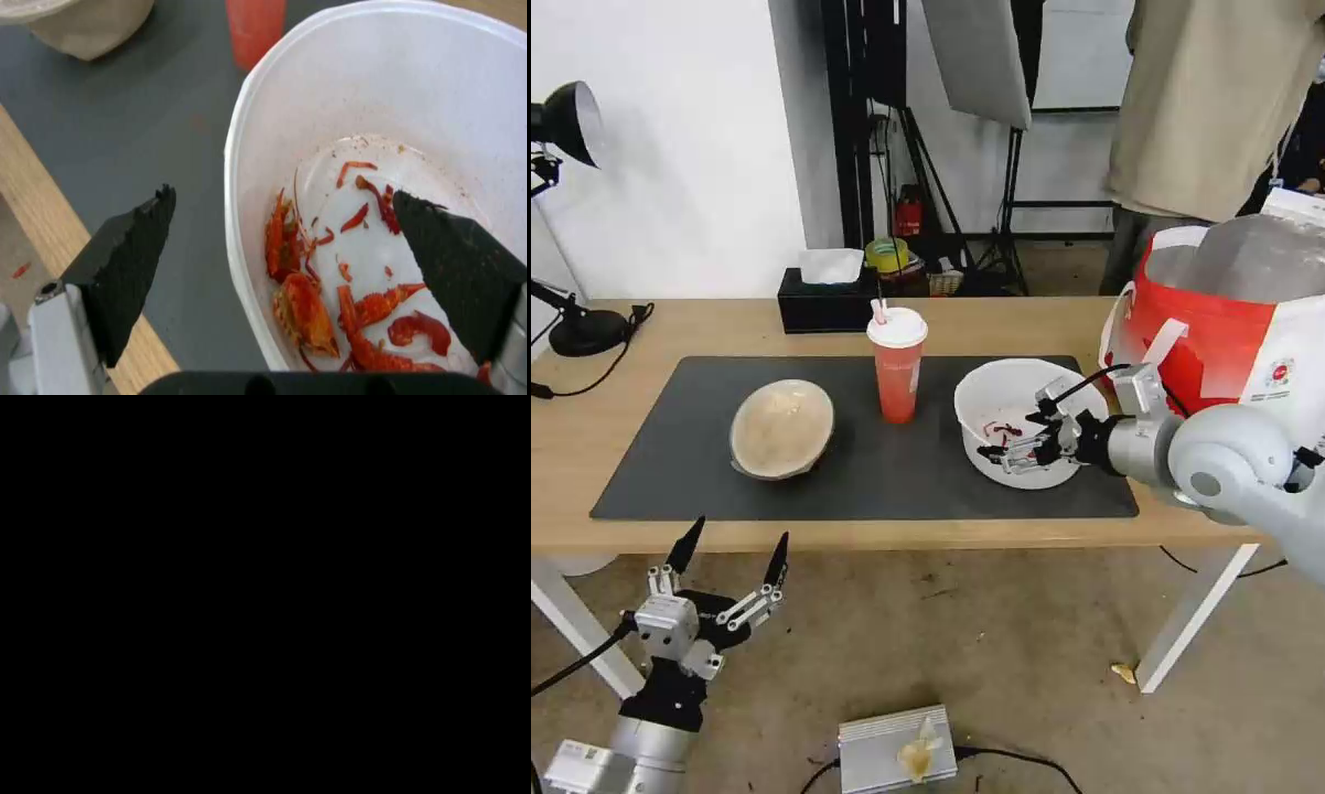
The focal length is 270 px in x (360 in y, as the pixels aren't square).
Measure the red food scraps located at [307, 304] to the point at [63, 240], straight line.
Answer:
approximately 21.1 centimetres
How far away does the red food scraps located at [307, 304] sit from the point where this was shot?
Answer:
approximately 17.5 centimetres
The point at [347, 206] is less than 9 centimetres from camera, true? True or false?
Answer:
false
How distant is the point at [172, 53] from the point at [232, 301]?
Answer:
approximately 22.8 centimetres
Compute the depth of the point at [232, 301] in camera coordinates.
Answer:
approximately 20.6 centimetres
